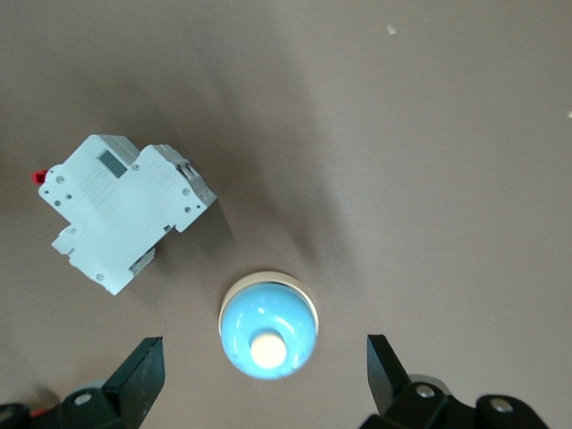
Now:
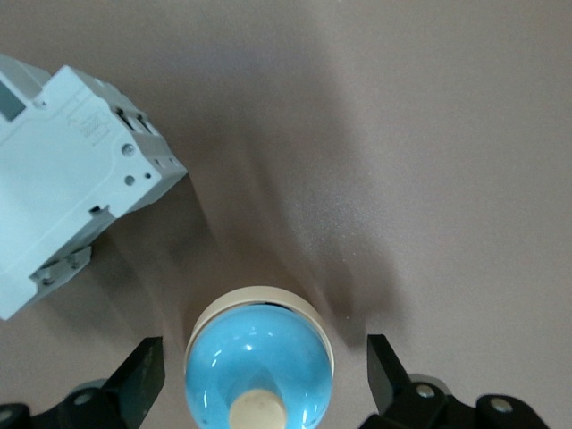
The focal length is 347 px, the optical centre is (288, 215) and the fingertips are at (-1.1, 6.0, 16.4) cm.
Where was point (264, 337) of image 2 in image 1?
[271, 304]
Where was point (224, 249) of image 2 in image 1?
[242, 246]
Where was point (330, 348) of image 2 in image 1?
[315, 312]
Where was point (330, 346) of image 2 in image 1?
[315, 311]
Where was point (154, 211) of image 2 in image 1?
[194, 223]
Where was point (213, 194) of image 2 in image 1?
[234, 210]
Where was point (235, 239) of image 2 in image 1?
[250, 240]
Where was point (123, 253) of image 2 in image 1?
[175, 251]
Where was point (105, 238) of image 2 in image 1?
[163, 242]
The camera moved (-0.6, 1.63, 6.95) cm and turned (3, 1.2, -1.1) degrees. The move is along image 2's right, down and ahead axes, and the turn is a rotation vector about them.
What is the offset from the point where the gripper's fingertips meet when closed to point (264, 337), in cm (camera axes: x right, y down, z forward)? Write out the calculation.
In image 1: (271, 304)
Lens distortion: small
With the camera's turn undone = (271, 304) rotated by (-3, -1.2, 1.1) degrees = (261, 323)
Parallax in y = 323 - 337 = -14 px
Pixels from centre = 323 - 215 = 108 px
Depth = (focal length * move down - pixels from centre * move ahead) / parallax = (347 * 1.63 - 108 * 6.95) / (-14) = (565.61 - 750.6) / (-14) = -184.99 / (-14) = 13.2 cm
Right of the camera = (x - centre x) * depth / focal length = (264 - 288) * 13.2 / 347 = -0.9 cm
Down from the camera = (y - centre y) * depth / focal length = (337 - 215) * 13.2 / 347 = 4.6 cm
Offset = (right, down, depth) - fingertips = (-0.9, 4.6, 13.2) - (-1.1, 6.0, 16.4) = (0.2, -1.4, -3.2) cm
Between the fingers? maybe
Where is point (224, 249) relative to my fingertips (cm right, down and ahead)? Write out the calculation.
In image 1: (242, 246)
Lens distortion: small, but the point shifts too little to triangulate reliably
Estimated depth ~ 14.9 cm
Right of the camera = (x - centre x) * depth / focal length = (224 - 288) * 14.9 / 347 = -2.7 cm
Down from the camera = (y - centre y) * depth / focal length = (249 - 215) * 14.9 / 347 = 1.5 cm
Offset = (right, down, depth) - fingertips = (-2.7, 1.5, 14.9) - (-1.1, 6.0, 16.4) = (-1.6, -4.5, -1.5) cm
Between the fingers? no
